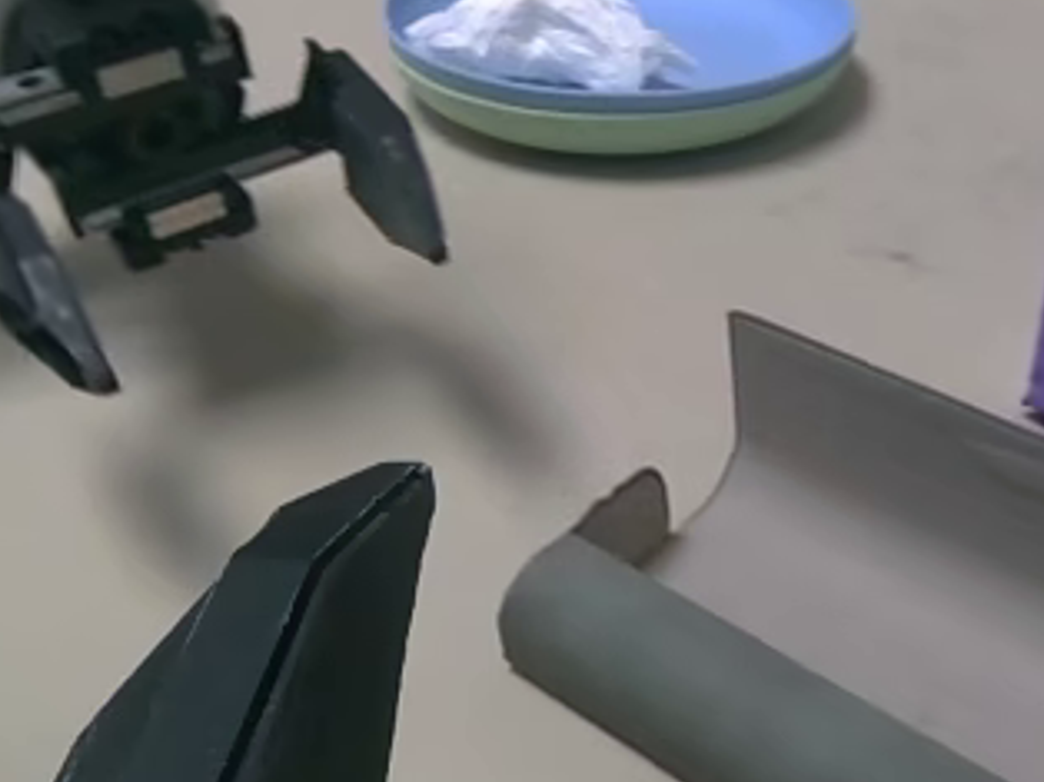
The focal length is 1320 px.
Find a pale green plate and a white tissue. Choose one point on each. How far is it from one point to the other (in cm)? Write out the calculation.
Pale green plate: at (540, 131), depth ≈ 47.4 cm
White tissue: at (540, 24), depth ≈ 50.0 cm
Gap in the image plane ≈ 4.6 cm
Depth gap = 50.0 - 47.4 = 2.6 cm
Total distance = sqrt(gap in the image plane^2 + depth gap^2) = sqrt(4.6^2 + 2.6^2) = 5.3 cm
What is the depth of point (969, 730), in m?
0.274
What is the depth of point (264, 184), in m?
0.476
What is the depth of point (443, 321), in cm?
40.2
